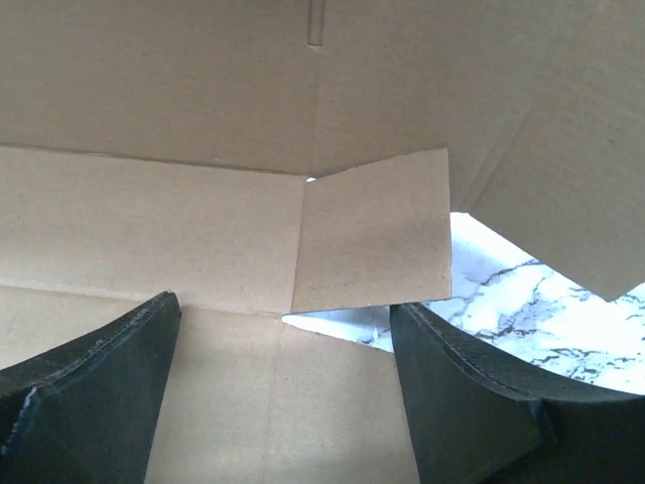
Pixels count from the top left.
the spot at pixel (x=435, y=228) distance from lens - 5.4 in
the spot at pixel (x=299, y=54) → the spot at pixel (x=52, y=44) length - 3.3 in
depth offset the spot at pixel (x=52, y=44) relative to the spot at pixel (x=592, y=24) - 1.5 in
d(the spot at pixel (x=592, y=24), the spot at pixel (x=435, y=228)) - 2.5 in
